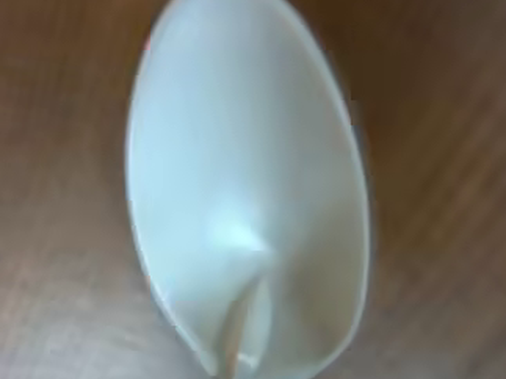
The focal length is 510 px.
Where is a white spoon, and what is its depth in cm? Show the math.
Location: (248, 202)
Endpoints: (143, 263), (368, 212)
Size in pixels = sqrt((368 - 143)^2 + (263 - 212)^2) = 231 px
True size: about 4.0 cm
Distance = focal length * true size / size in pixels = 510 * 4.0 / 231 = 8.8 cm
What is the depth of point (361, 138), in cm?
8.0
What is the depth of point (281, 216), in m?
0.09
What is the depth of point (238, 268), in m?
0.09
